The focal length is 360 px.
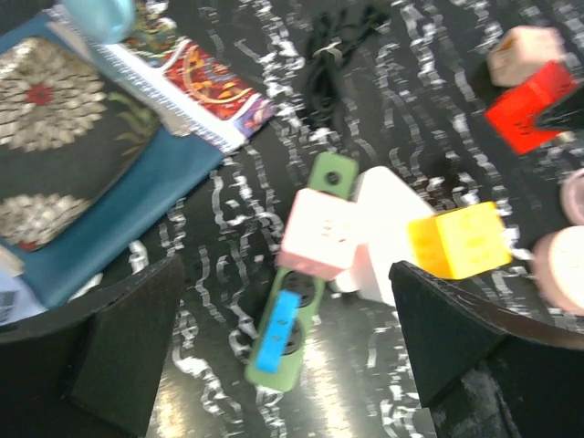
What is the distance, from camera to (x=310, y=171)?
1.375ft

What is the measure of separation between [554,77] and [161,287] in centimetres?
40.4

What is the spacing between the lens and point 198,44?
0.458 meters

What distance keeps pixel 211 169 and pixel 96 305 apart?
316 millimetres

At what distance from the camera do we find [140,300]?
0.349 ft

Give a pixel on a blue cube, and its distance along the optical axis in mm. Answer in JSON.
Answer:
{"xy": [274, 327], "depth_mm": 271}

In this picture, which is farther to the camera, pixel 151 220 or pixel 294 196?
pixel 294 196

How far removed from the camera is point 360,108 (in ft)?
1.502

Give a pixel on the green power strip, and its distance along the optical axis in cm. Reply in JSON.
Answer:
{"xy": [330, 175], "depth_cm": 38.7}

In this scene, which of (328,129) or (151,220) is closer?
(151,220)

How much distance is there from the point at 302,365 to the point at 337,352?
0.122ft

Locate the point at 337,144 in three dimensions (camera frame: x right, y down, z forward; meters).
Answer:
(0.054, -0.095, 0.435)

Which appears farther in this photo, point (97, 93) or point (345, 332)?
point (97, 93)

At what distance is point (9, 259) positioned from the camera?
1.119ft

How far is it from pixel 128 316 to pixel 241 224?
290mm

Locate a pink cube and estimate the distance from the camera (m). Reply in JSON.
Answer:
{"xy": [319, 233], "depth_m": 0.299}

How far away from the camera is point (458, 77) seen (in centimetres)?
49.7

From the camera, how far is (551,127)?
332mm

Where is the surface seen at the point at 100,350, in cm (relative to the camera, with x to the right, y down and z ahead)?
(-4.6, 3.1, 8.4)

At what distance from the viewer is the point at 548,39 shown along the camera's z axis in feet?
1.516
